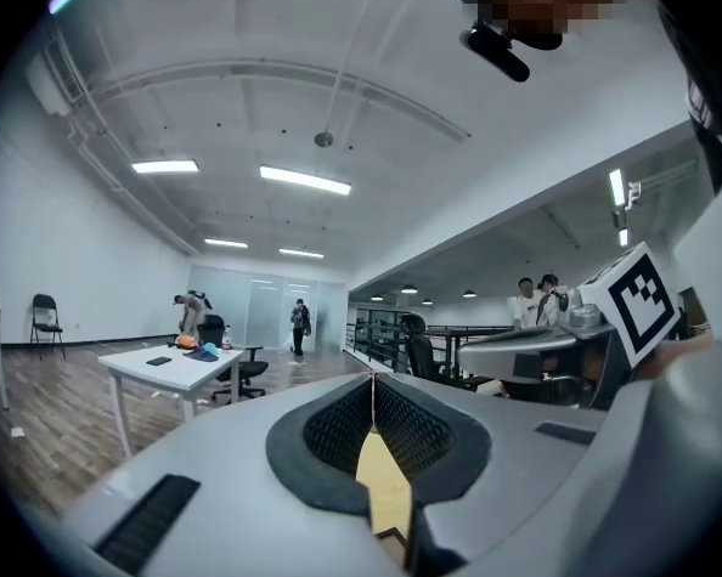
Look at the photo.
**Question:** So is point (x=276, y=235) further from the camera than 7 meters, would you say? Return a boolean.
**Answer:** False

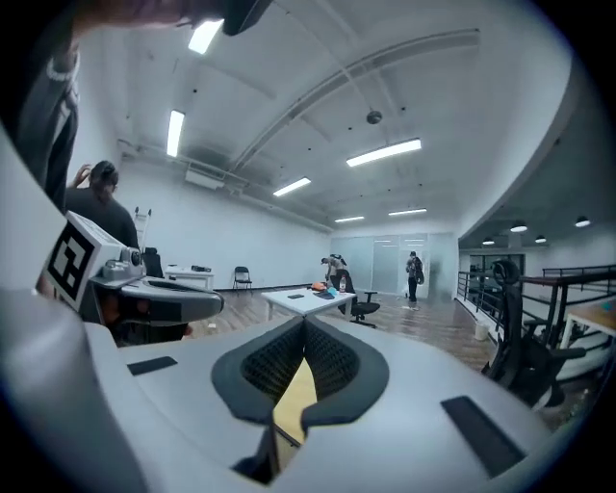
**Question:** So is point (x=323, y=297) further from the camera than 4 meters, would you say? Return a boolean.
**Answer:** False

